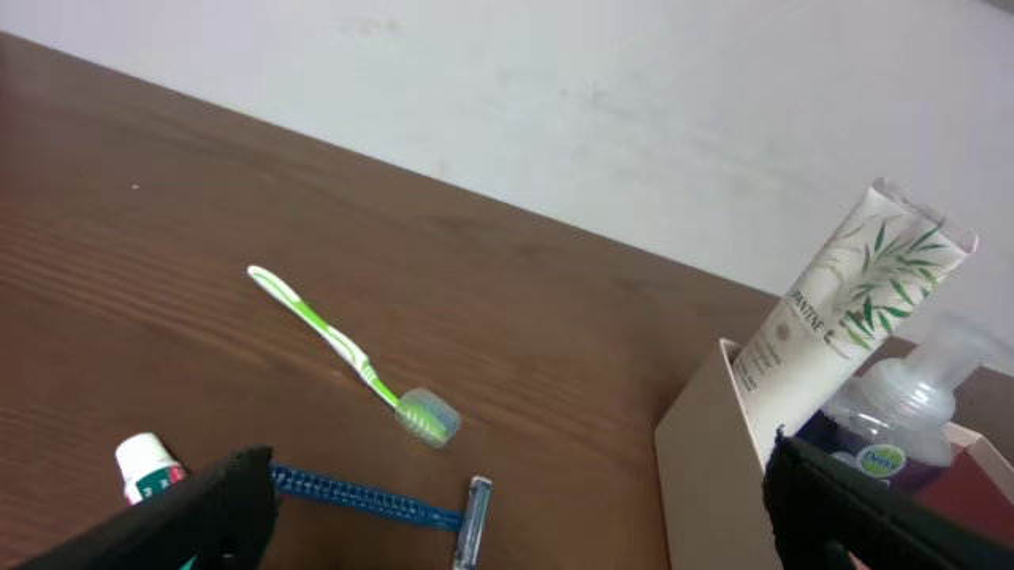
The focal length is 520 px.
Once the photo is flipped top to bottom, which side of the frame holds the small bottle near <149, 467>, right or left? Left
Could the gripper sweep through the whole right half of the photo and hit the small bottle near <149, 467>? No
